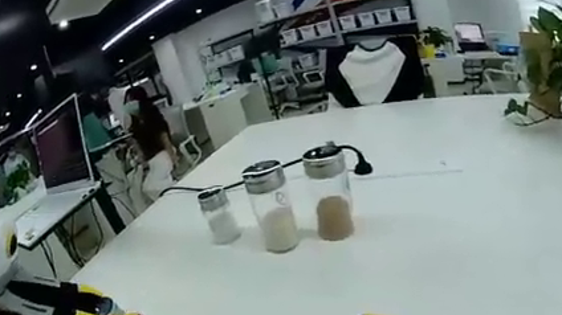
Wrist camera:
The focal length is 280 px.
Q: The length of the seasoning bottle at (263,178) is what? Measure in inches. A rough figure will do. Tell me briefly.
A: The longest measurement of the seasoning bottle at (263,178) is around 5 inches.
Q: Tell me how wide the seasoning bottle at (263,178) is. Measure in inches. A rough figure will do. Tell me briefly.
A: Side to side, the width of the seasoning bottle at (263,178) is about 2 inches.
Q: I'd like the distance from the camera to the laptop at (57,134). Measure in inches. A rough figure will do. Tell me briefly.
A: From the viewpoint of this photo, the laptop at (57,134) is 26 inches away.
